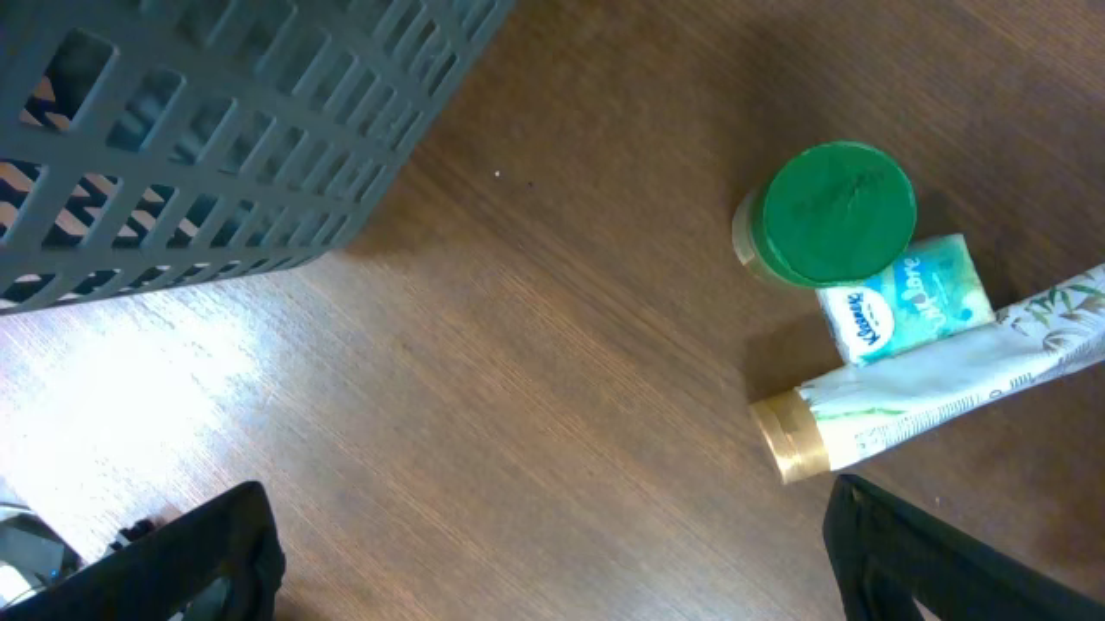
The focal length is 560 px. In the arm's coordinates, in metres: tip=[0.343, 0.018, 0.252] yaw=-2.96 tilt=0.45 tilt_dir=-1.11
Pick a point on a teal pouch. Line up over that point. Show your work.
Teal pouch: pixel (919, 302)
Where the gripper would land: (610, 357)
Offset right in the image ≈ 0.166 m
Offset up in the image ≈ 0.036 m
Image right, in the arm's axes = (cos(yaw), sin(yaw)) = (cos(-2.96), sin(-2.96)) = (-0.984, -0.181)
Image up, in the arm's axes = (-sin(yaw), cos(yaw)) = (0.181, -0.984)
Move = offset right × image right + offset up × image up = 0.166 × (-0.984, -0.181) + 0.036 × (0.181, -0.984) = (-0.157, -0.065) m
New position = tip + move = (0.343, 0.018) + (-0.157, -0.065) = (0.186, -0.047) m
Distance to move = √((-0.157)² + (-0.065)²) = 0.170 m
Lined up before moving (within 0.02 m)? 0.170 ≥ 0.02, so no
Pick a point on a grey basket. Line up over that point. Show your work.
Grey basket: pixel (216, 119)
Where the gripper would land: (610, 357)
Offset right in the image ≈ -0.126 m
Offset up in the image ≈ 0.096 m
Image right, in the arm's axes = (cos(yaw), sin(yaw)) = (cos(-2.96), sin(-2.96)) = (-0.984, -0.181)
Image up, in the arm's axes = (-sin(yaw), cos(yaw)) = (0.181, -0.984)
Move = offset right × image right + offset up × image up = -0.126 × (-0.984, -0.181) + 0.096 × (0.181, -0.984) = (0.141, -0.072) m
New position = tip + move = (0.343, 0.018) + (0.141, -0.072) = (0.484, -0.054) m
Distance to move = √(0.141² + (-0.072)²) = 0.158 m
Lined up before moving (within 0.02 m)? 0.158 ≥ 0.02, so no
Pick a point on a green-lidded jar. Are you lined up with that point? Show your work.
Green-lidded jar: pixel (822, 225)
Where the gripper would land: (610, 357)
Offset right in the image ≈ 0.098 m
Offset up in the image ≈ 0.070 m
Image right, in the arm's axes = (cos(yaw), sin(yaw)) = (cos(-2.96), sin(-2.96)) = (-0.984, -0.181)
Image up, in the arm's axes = (-sin(yaw), cos(yaw)) = (0.181, -0.984)
Move = offset right × image right + offset up × image up = 0.098 × (-0.984, -0.181) + 0.070 × (0.181, -0.984) = (-0.084, -0.087) m
New position = tip + move = (0.343, 0.018) + (-0.084, -0.087) = (0.259, -0.069) m
Distance to move = √((-0.084)² + (-0.087)²) = 0.121 m
Lined up (within 0.02 m)? 0.121 ≥ 0.02, so no
